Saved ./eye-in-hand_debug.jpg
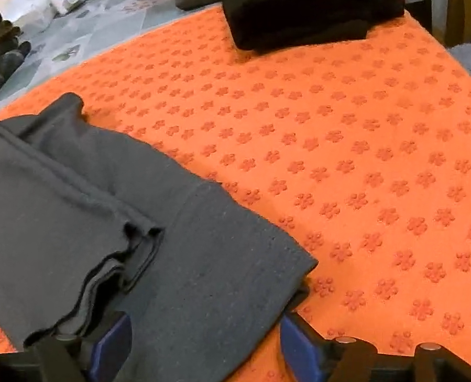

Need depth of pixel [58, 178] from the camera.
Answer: 0.261 m
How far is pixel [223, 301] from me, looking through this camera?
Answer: 0.179 m
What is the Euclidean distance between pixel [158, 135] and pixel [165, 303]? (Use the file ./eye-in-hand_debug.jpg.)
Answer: 0.164 m
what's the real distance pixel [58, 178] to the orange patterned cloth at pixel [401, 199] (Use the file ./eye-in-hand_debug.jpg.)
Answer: 0.228 m
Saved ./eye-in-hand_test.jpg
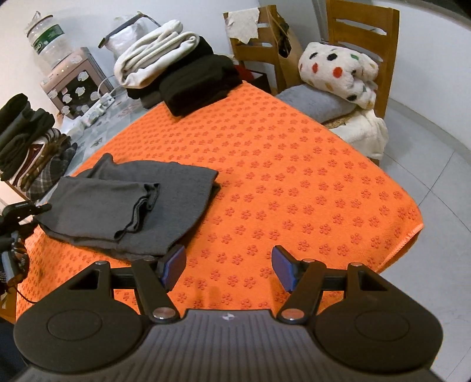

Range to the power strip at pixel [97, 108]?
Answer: 0.750 m
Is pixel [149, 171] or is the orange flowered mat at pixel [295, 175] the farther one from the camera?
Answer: pixel [149, 171]
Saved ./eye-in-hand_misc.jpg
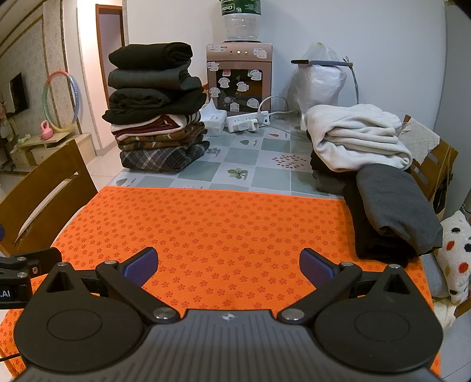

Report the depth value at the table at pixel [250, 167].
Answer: 0.588 m
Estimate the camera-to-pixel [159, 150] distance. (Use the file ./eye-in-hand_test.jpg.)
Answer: 0.389 m
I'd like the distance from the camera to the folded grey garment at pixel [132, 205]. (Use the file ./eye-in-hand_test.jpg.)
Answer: 0.270 m
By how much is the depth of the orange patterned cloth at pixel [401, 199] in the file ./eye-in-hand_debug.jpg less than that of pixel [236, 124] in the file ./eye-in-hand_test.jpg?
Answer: 0.145 m
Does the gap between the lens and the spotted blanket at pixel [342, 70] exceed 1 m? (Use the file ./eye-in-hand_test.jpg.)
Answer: no
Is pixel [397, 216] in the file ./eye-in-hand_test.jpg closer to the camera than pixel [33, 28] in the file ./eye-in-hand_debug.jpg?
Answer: yes
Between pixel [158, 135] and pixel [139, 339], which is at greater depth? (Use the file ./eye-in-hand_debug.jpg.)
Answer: pixel [158, 135]
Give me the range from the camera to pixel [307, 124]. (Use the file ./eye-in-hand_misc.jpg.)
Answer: 0.504 m
